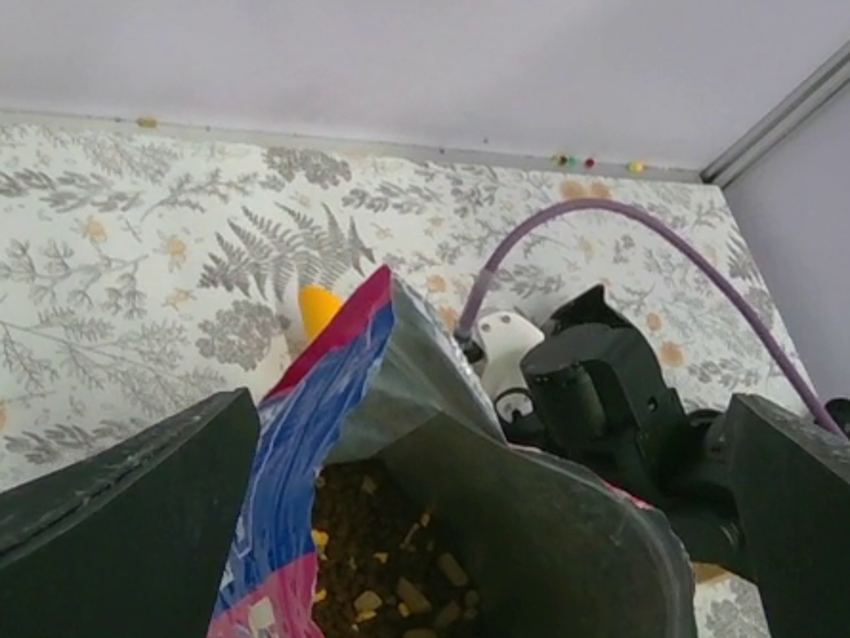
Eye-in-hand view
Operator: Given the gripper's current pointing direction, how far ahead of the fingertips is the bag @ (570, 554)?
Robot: 68 millimeters
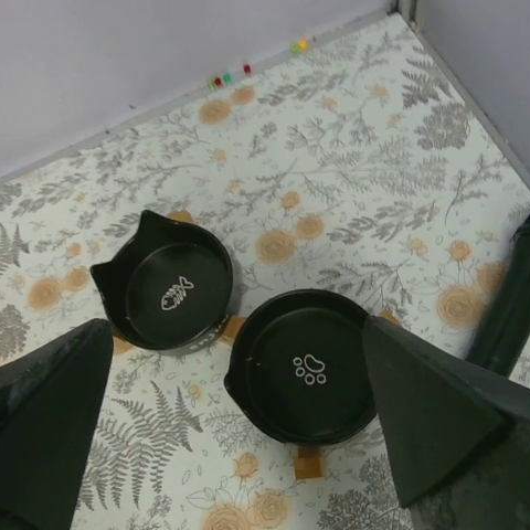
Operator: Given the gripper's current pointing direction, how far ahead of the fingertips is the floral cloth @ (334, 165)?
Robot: 333 millimeters
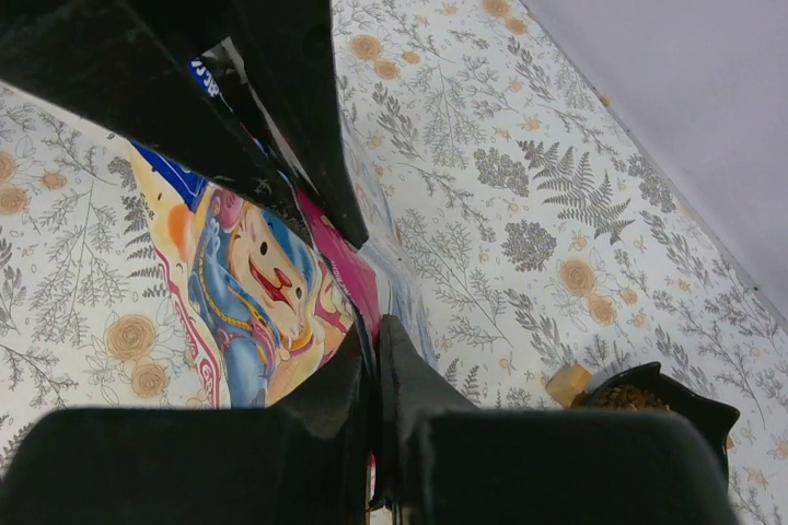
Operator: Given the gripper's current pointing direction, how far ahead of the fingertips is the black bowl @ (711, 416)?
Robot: 73 millimeters
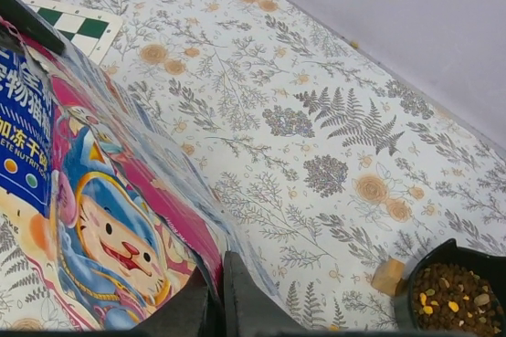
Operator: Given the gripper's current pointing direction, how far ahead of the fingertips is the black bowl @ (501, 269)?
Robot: 129 millimeters
